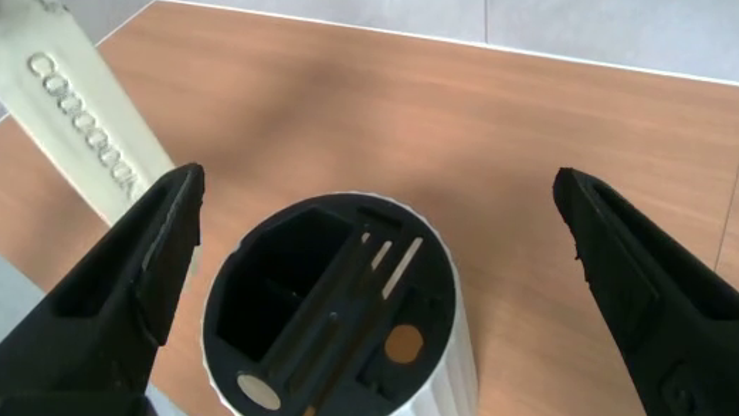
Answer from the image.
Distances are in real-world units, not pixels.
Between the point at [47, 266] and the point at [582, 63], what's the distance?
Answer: That's roughly 802 millimeters.
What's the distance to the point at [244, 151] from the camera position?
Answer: Around 690 millimeters.
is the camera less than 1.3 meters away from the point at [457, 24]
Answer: yes
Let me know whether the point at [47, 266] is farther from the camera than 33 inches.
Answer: no
